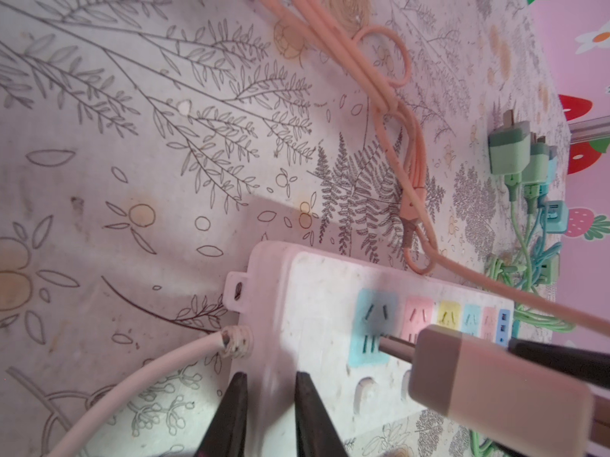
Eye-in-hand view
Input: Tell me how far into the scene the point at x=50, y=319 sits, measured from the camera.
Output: Maybe 6.9 cm.
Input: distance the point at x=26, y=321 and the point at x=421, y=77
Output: It's about 26.6 cm.
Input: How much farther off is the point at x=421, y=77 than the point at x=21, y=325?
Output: The point at x=421, y=77 is farther by 15.3 cm.
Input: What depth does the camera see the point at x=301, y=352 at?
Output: The camera is 9.6 cm from the point at x=301, y=352.
